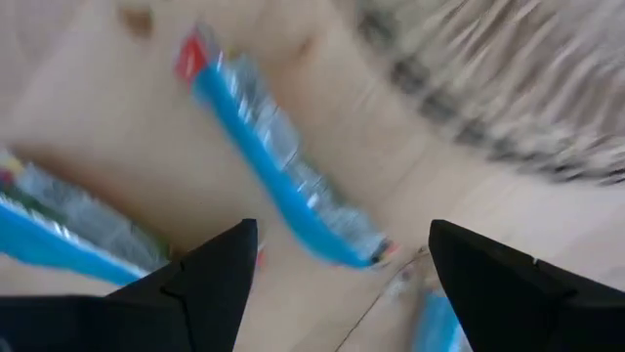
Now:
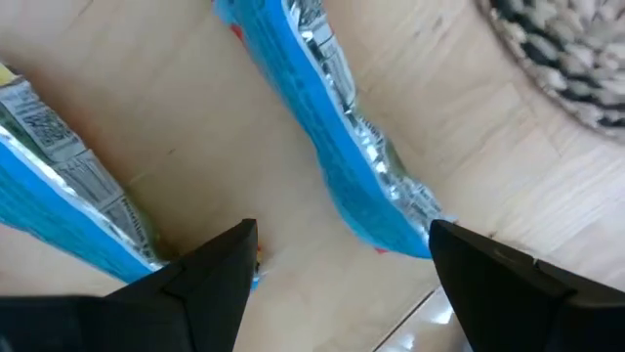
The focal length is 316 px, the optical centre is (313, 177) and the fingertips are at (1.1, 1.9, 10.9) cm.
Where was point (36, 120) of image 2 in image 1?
[48, 192]
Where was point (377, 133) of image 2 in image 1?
[318, 173]
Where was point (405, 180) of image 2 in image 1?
[342, 208]
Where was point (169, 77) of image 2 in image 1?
[158, 145]
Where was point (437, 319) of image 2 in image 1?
[387, 320]
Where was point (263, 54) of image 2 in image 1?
[226, 124]
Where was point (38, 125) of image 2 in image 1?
[50, 195]
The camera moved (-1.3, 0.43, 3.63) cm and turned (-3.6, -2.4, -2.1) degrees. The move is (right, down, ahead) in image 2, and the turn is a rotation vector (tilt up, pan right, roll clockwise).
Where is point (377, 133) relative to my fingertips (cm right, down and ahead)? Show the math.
In image 1: (318, 173)
Lens distortion: small
Without the rotation = (318, 173) rotated by (3.6, 2.4, 2.1) degrees = (332, 154)
Shift in x = 332 - 377 = -45 px
Pixels from centre = 332 - 313 = 19 px
Depth = (focal length × move right - pixels from centre × move ahead) / shift = (316 × (-1.3) - 19 × 3.63) / (-45) = (-410.8 - 68.97) / (-45) = -479.77 / (-45) = 10.7 cm
Right of the camera = (x - centre x) × depth / focal length = (377 - 313) × 10.7 / 316 = 2.2 cm
Down from the camera = (y - centre y) × depth / focal length = (133 - 177) × 10.7 / 316 = -1.5 cm
From the fingertips = (right, down, depth) - fingertips = (2.2, -1.5, 10.7) - (1.1, 1.9, 10.9) = (1.1, -3.4, -0.2) cm
Between the fingers? no
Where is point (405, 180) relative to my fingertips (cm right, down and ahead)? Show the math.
In image 1: (342, 208)
Lens distortion: small
Without the rotation = (342, 208) rotated by (3.6, 2.4, 2.1) degrees = (354, 189)
Shift in x = 354 - 405 = -51 px
Pixels from centre = 354 - 313 = 41 px
Depth = (focal length × move right - pixels from centre × move ahead) / shift = (316 × (-1.3) - 41 × 3.63) / (-51) = (-410.8 - 148.83) / (-51) = -559.63 / (-51) = 11.0 cm
Right of the camera = (x - centre x) × depth / focal length = (405 - 313) × 11.0 / 316 = 3.2 cm
Down from the camera = (y - centre y) × depth / focal length = (180 - 177) × 11.0 / 316 = 0.1 cm
From the fingertips = (right, down, depth) - fingertips = (3.2, 0.1, 11.0) - (1.1, 1.9, 10.9) = (2.1, -1.8, 0.1) cm
Between the fingers? maybe
